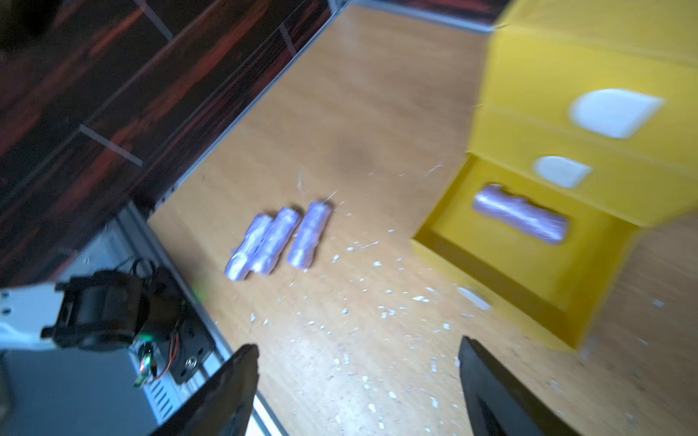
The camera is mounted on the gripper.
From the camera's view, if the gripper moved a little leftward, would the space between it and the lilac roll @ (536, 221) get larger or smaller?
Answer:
Larger.
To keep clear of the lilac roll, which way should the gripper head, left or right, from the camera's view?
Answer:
Left.
